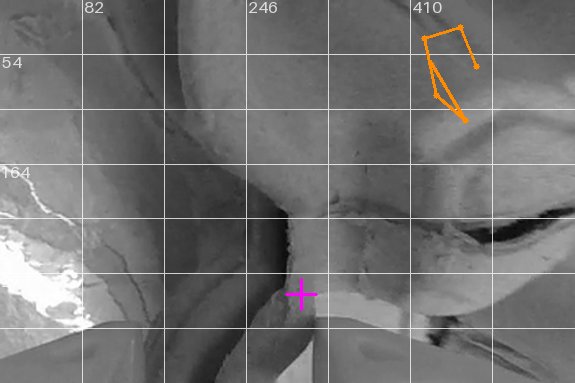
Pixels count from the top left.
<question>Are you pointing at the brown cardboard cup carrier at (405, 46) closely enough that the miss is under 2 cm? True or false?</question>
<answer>False</answer>
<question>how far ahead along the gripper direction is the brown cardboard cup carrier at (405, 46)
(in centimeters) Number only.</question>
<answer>1.8</answer>
